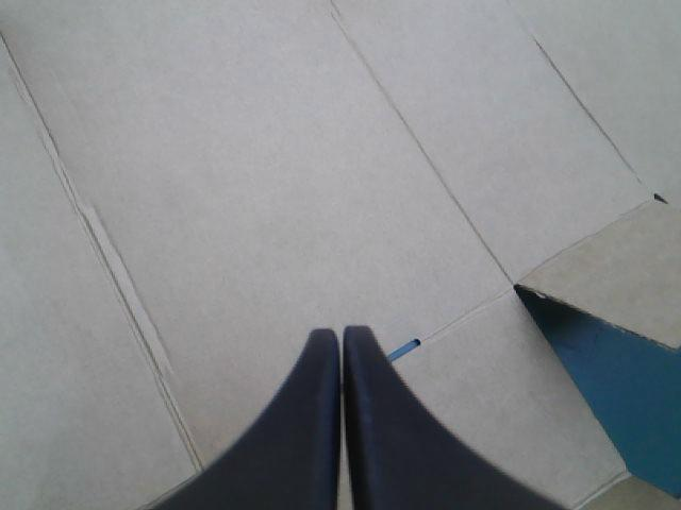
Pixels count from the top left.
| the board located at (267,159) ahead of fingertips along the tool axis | 18.7 cm |
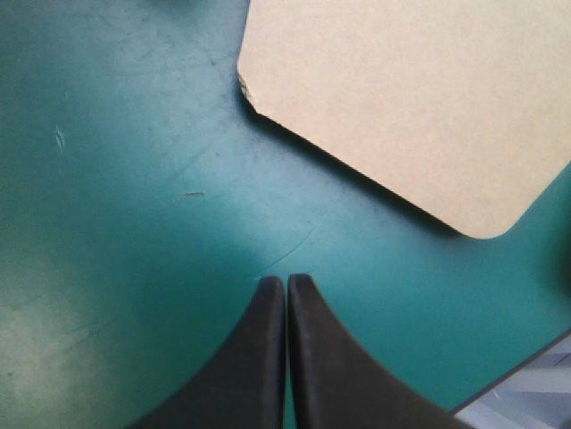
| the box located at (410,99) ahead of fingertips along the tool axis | 8.4 cm |
